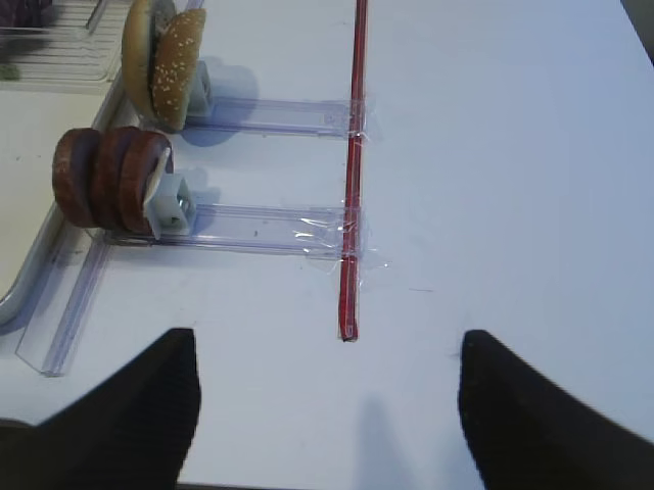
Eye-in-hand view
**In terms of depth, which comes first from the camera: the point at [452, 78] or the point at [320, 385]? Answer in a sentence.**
Of the point at [452, 78] and the point at [320, 385], the shallower in depth is the point at [320, 385].

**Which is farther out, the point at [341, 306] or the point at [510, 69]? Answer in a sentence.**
Seen from the camera, of the point at [341, 306] and the point at [510, 69] the further one is the point at [510, 69].

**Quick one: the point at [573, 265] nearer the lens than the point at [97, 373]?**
No.

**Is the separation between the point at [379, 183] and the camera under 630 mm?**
Yes.

